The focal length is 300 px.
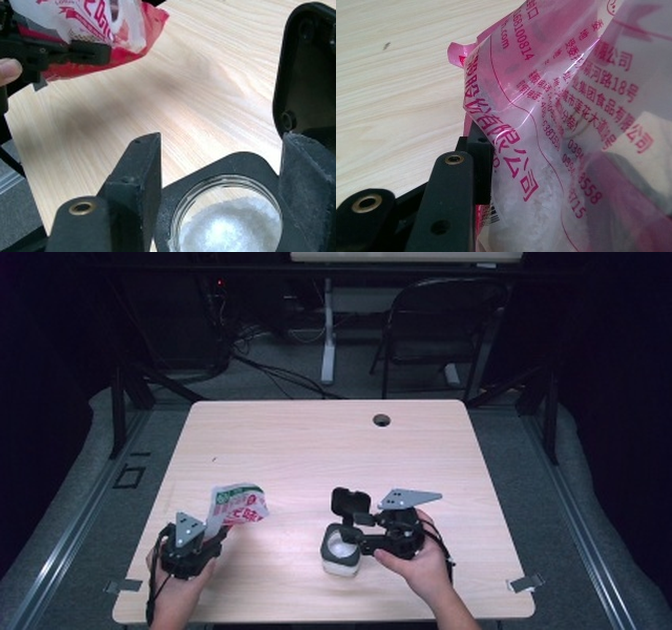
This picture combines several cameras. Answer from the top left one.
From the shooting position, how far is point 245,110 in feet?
1.004

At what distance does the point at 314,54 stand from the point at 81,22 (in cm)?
21.8

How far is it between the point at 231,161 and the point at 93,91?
30.0cm

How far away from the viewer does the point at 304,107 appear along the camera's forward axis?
13.6 cm

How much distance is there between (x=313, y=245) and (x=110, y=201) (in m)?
0.055

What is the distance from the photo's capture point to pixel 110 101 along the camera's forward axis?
1.306 feet

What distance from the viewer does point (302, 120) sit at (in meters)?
0.141

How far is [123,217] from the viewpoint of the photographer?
0.239 feet

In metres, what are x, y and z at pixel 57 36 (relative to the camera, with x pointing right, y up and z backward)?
(-0.100, 0.081, -0.285)

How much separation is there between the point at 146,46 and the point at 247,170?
20.4cm

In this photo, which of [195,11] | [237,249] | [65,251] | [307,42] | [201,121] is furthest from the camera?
[195,11]

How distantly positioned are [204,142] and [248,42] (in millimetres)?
168

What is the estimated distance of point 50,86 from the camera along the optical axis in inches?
18.83

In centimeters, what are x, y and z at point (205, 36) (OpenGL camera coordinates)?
(5.5, 12.7, -42.6)

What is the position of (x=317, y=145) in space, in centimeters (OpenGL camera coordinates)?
(4.6, -0.6, -8.7)

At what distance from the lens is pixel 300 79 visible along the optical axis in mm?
133

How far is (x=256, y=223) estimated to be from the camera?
150mm

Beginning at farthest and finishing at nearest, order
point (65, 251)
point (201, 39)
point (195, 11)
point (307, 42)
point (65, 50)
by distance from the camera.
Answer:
1. point (195, 11)
2. point (201, 39)
3. point (65, 50)
4. point (307, 42)
5. point (65, 251)

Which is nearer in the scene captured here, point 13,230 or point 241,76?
point 241,76

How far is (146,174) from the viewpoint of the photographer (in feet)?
0.256

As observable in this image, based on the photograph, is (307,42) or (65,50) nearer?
(307,42)

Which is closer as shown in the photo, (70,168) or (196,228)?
(196,228)

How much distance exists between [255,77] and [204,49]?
10.0 cm
